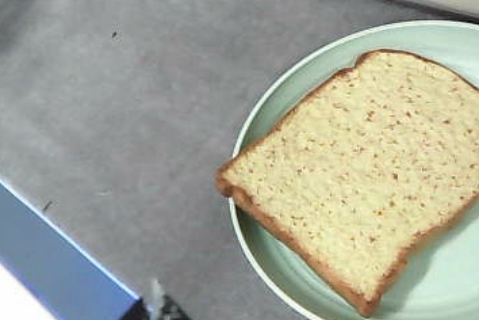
What's the actual width across the bread in cm? Round it.
I'd estimate 14 cm.

Depth estimate for the bread, please. Answer in cm. Round it.
It's 34 cm away.

